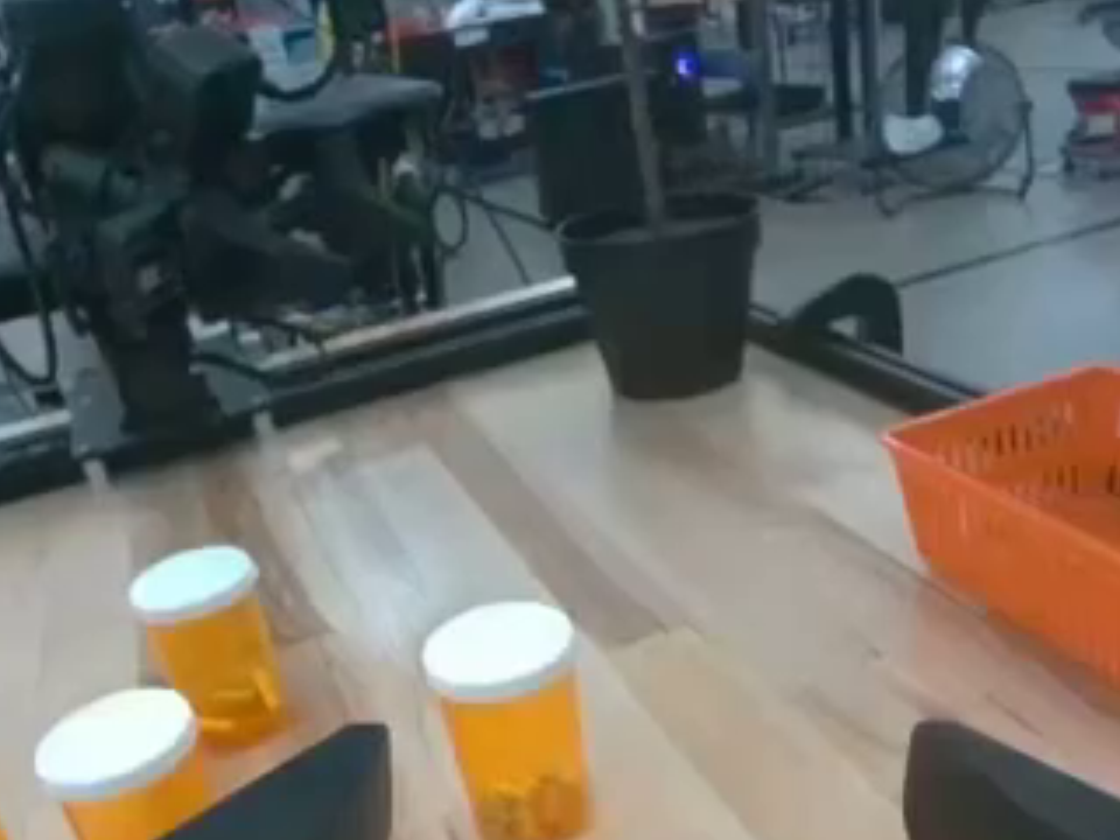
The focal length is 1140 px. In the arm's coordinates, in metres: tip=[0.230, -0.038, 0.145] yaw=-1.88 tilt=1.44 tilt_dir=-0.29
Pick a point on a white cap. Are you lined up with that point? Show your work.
White cap: pixel (495, 652)
Where the gripper would land if lowered vertically: below the image
Error right in the image ≈ -0.038 m
Error up in the image ≈ 0.194 m
Image right, in the arm's axes = (cos(yaw), sin(yaw)) = (cos(-1.88), sin(-1.88)) = (-0.304, -0.953)
Image up, in the arm's axes = (-sin(yaw), cos(yaw)) = (0.953, -0.304)
Move = error right × image right + error up × image up = -0.038 × (-0.304, -0.953) + 0.194 × (0.953, -0.304) = (0.196, -0.023) m
New position = tip + move = (0.230, -0.038) + (0.196, -0.023) = (0.426, -0.061) m
Length of the move = √(0.196² + (-0.023)²) = 0.197 m
Lined up (within 0.02 m)? 0.197 ≥ 0.02, so no
